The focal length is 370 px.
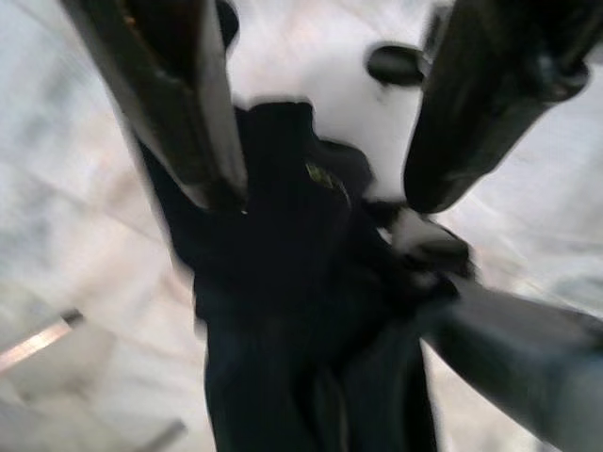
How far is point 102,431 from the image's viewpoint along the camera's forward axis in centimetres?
96.7

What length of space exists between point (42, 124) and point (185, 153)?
847mm

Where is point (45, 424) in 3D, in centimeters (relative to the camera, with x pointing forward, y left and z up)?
(95.7, 64.7, -48.9)

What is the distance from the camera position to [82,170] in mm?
767

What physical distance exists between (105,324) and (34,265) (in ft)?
0.663

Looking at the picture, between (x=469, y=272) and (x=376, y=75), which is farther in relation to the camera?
(x=376, y=75)

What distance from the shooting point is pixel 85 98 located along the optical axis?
0.722m

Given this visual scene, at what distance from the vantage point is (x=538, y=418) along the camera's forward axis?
0.227 m

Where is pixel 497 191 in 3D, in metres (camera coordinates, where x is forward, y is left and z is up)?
(0.774, -0.405, 0.084)

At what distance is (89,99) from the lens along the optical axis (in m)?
0.723

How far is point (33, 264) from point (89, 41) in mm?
965

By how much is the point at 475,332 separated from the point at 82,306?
0.876 m

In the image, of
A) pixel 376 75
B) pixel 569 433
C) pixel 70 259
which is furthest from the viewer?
pixel 70 259

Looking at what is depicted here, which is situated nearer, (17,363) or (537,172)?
(537,172)

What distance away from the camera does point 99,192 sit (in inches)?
30.83

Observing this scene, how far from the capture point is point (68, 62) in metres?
0.703

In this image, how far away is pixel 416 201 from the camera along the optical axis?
0.323 feet

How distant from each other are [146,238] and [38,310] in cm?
32.5

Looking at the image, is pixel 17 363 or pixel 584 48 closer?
pixel 584 48

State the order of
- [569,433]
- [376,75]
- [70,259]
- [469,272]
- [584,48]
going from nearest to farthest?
[584,48]
[569,433]
[469,272]
[376,75]
[70,259]

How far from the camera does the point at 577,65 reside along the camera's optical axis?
0.065 m

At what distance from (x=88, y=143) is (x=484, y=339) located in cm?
77.8

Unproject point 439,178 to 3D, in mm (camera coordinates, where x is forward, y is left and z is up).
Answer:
(85, -31, 12)
